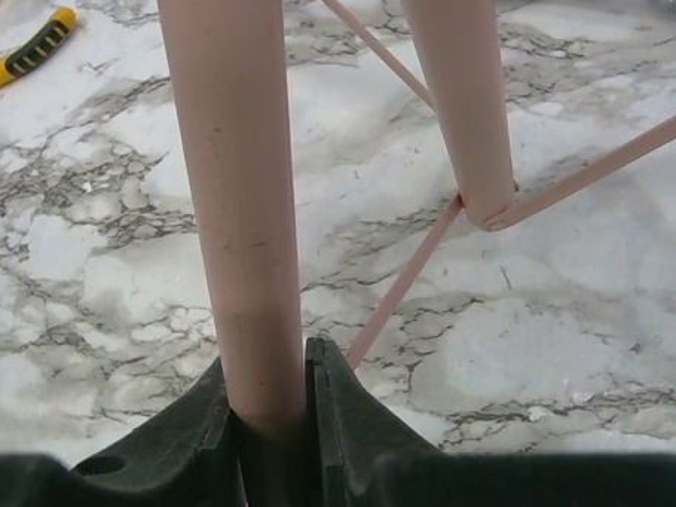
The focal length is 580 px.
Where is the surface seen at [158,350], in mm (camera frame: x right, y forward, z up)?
(-94, 297, -50)

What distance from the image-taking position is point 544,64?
0.278 metres

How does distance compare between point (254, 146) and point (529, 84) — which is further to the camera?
point (529, 84)

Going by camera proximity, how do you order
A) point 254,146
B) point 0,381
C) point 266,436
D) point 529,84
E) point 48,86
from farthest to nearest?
1. point 48,86
2. point 0,381
3. point 529,84
4. point 266,436
5. point 254,146

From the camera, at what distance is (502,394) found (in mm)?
238

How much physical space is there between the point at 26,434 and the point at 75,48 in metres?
0.255

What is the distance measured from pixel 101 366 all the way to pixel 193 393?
0.228 m

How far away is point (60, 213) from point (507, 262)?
26.4 centimetres

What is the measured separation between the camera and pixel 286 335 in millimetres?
83

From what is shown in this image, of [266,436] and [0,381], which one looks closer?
[266,436]

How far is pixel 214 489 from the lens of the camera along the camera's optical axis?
0.232 ft

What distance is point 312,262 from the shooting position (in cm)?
28.5

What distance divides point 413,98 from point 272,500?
235 mm

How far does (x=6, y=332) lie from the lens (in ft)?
1.101

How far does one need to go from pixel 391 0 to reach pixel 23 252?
10.35 inches

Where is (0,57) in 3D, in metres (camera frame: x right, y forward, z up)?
(-0.248, 0.420, 0.144)

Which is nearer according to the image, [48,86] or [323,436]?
[323,436]

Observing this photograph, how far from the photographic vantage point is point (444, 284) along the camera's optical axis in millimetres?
260

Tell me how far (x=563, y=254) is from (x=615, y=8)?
121 mm

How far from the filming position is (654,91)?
0.845 ft

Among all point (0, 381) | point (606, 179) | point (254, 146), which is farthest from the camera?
point (0, 381)

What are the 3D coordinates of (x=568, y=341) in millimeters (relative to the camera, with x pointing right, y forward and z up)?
(93, 237, -35)

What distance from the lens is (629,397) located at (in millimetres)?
223
